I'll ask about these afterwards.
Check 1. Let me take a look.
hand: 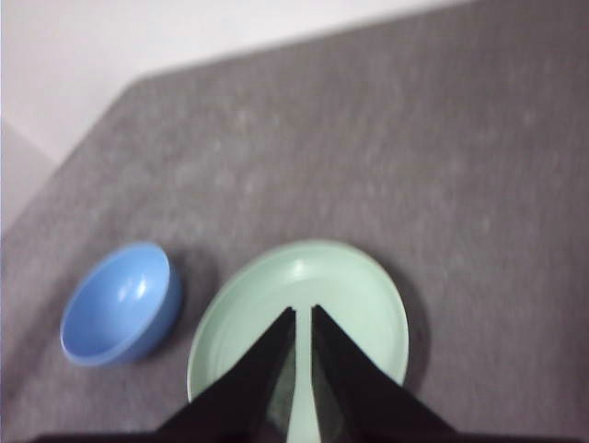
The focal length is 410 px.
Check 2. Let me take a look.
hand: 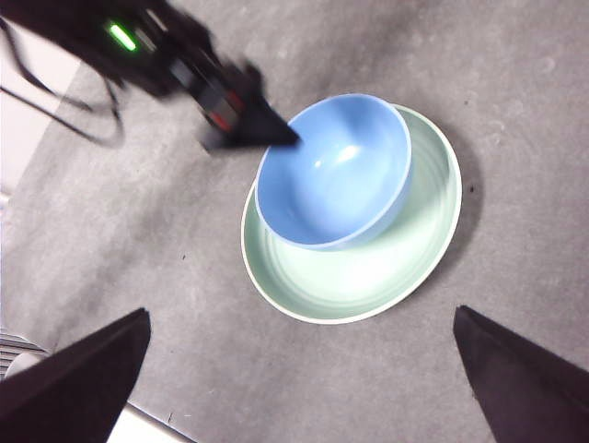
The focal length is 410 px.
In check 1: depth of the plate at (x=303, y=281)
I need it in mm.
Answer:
Relative to the camera, the plate at (x=303, y=281) sits at a depth of 401 mm.
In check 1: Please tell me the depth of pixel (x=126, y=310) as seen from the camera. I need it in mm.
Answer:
Pixel (x=126, y=310) lies at roughly 481 mm from the camera.
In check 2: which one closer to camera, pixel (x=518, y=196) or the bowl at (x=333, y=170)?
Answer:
Looking at pixel (x=518, y=196) and the bowl at (x=333, y=170), the camera sits closer to pixel (x=518, y=196).
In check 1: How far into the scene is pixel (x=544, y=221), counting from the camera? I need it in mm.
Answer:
Relative to the camera, pixel (x=544, y=221) sits at a depth of 341 mm.
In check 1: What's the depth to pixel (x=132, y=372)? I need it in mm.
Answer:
Looking through the camera, pixel (x=132, y=372) is about 433 mm away.
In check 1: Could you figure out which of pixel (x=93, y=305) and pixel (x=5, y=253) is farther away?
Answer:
Out of pixel (x=93, y=305) and pixel (x=5, y=253), the one further from the camera is pixel (x=5, y=253).
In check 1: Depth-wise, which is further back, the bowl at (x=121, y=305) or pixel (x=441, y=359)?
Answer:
Of the bowl at (x=121, y=305) and pixel (x=441, y=359), the more distant from the viewpoint is the bowl at (x=121, y=305).
